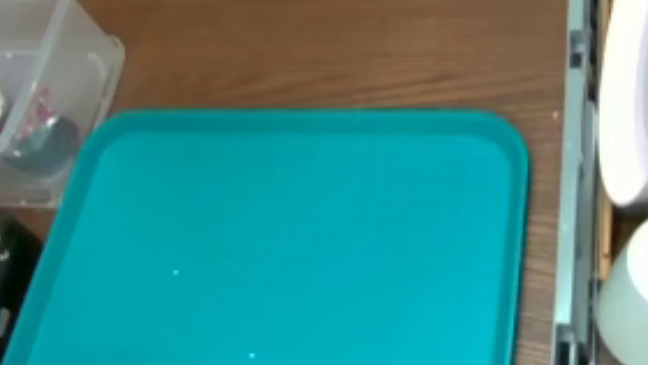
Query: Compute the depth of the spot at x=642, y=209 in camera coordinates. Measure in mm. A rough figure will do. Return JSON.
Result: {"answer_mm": 499}
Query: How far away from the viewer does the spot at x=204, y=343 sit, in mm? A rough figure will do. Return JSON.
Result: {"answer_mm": 590}
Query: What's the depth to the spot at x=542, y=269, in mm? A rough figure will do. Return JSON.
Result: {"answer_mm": 516}
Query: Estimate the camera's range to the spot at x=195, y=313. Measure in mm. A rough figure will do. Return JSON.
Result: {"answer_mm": 603}
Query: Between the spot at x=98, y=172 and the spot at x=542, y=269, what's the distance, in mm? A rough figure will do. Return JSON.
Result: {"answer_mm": 413}
